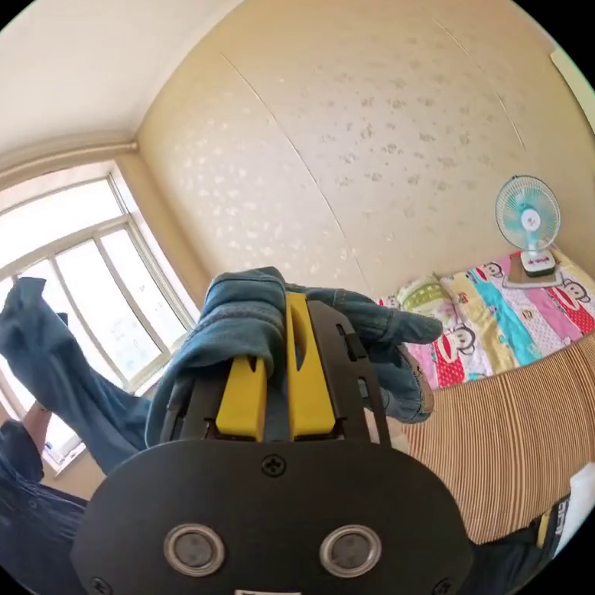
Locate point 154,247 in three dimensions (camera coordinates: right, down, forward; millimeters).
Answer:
(-1551, -563, 1979)

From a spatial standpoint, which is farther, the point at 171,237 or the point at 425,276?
the point at 171,237

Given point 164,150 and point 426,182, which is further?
point 164,150

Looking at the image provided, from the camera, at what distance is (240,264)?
2.128m

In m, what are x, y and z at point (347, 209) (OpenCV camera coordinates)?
(0.389, -0.653, 1.530)

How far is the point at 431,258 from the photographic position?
4.767ft

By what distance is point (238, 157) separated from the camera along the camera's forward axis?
5.219 feet

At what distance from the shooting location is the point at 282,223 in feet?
5.812

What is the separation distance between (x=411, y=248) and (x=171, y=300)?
7.883ft

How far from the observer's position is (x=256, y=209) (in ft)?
5.863

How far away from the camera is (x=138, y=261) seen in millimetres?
1961

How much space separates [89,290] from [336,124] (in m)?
2.602

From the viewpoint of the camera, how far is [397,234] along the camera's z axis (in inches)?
58.04

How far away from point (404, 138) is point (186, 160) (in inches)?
78.40

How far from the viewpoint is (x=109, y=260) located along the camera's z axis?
1.660m

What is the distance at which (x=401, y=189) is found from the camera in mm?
1311

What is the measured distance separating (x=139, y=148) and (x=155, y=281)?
1.769 m

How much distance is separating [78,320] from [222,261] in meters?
1.604

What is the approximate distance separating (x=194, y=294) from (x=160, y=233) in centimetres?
79.8

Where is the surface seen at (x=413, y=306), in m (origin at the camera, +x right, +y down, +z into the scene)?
(0.766, 0.055, 1.316)
